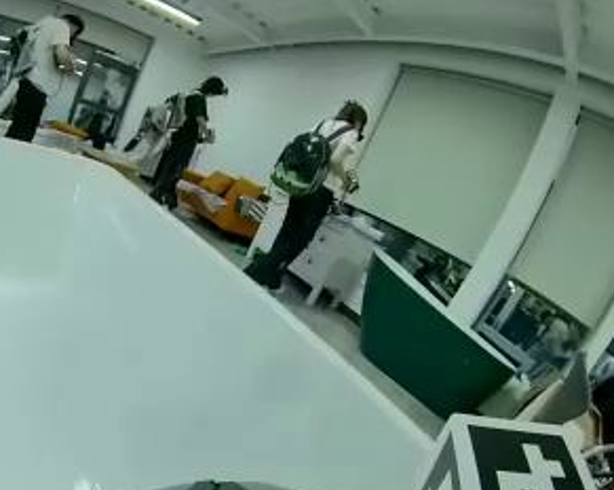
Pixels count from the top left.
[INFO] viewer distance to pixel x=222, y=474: 32.1 cm
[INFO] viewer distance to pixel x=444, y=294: 341.1 cm
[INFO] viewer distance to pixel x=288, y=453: 29.5 cm
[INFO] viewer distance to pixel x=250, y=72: 484.0 cm
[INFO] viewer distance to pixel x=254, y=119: 456.9 cm
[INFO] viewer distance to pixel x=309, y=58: 422.1 cm
